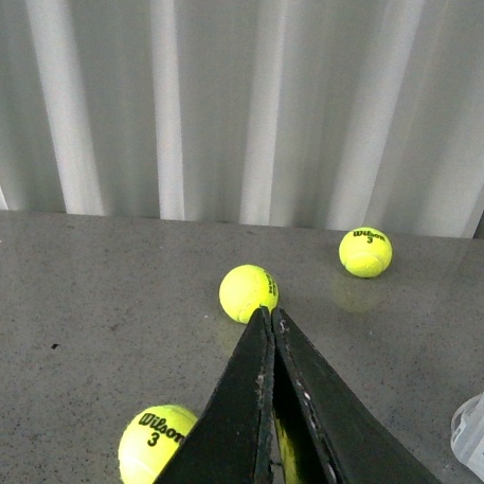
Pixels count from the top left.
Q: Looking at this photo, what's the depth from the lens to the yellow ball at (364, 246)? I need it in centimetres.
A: 55.7 centimetres
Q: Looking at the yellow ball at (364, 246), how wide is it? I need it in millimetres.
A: 68 millimetres
